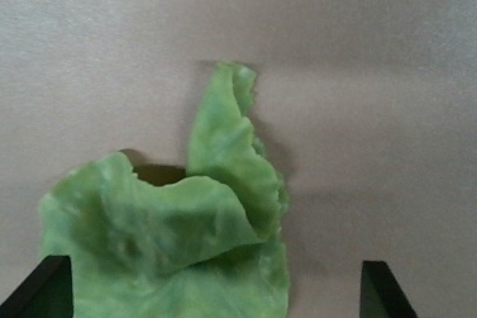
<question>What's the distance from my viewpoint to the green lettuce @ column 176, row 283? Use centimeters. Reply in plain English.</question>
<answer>The depth at the green lettuce @ column 176, row 283 is 19.7 cm.</answer>
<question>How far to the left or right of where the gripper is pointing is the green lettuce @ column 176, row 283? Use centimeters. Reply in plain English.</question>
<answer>Lining my fingers up with the green lettuce @ column 176, row 283 takes a sideways move of 1.9 cm left.</answer>
